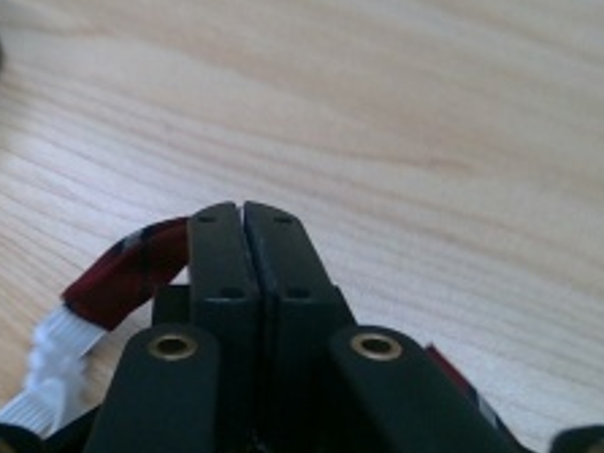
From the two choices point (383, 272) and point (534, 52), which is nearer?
point (383, 272)

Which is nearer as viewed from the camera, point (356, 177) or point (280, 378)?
point (280, 378)

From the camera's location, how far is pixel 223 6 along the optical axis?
0.608 ft

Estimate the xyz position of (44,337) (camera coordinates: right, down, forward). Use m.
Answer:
(-0.054, 0.024, 0.117)

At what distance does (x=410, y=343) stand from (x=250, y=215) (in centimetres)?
4.5

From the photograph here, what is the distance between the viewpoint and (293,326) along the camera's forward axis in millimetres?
80

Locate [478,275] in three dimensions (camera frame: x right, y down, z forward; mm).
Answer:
(42, 12, 156)

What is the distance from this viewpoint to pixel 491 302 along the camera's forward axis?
15.3 centimetres

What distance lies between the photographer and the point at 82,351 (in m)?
0.118

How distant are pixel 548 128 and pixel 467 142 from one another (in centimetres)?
2.4

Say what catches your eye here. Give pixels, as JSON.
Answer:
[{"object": "dark-red-and-white band", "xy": [125, 272]}]

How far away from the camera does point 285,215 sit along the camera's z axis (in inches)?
4.39

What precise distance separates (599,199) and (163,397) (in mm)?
146

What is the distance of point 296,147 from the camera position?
0.165m

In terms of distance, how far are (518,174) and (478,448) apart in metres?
0.125

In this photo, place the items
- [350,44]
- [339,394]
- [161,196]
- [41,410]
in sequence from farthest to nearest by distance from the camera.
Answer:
1. [350,44]
2. [161,196]
3. [41,410]
4. [339,394]

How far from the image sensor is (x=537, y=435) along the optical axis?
140mm

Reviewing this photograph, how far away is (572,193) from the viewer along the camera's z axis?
171 mm
